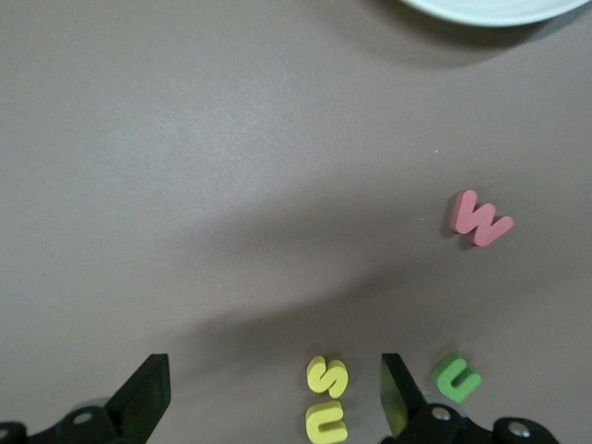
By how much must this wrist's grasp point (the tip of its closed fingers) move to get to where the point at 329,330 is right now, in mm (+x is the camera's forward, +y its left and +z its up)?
(53, -29, -1)

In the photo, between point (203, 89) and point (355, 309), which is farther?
point (355, 309)

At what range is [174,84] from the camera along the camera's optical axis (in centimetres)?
19.4

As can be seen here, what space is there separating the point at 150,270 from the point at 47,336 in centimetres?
7.2

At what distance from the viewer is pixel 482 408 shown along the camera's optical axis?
0.23m

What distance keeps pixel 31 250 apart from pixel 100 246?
38mm

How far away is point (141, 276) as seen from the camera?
206mm

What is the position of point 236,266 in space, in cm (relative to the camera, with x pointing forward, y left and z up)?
(20.9, 3.6, -2.4)

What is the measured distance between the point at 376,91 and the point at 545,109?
10.1cm

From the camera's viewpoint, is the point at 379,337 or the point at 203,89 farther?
the point at 379,337

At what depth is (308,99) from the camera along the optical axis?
199mm

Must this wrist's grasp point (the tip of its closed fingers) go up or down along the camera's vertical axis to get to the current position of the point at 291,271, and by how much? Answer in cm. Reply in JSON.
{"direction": "up", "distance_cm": 3.6}

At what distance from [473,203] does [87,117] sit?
220 millimetres

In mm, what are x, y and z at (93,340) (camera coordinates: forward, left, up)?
(209, 120, -67)

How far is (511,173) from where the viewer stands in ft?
0.69

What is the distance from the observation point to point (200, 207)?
0.667 feet

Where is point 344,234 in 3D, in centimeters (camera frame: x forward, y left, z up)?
(21.0, -2.7, -0.5)

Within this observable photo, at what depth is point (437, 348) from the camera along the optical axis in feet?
0.73

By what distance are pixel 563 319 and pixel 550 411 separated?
6.3 cm

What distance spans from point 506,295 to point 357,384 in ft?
0.35

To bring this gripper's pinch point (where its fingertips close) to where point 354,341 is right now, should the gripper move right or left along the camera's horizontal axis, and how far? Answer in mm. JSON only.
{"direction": "right", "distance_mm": 44}

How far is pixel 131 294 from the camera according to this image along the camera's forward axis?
0.679 ft

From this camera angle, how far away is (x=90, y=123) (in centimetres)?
19.4

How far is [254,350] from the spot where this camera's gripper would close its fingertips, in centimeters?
5.5
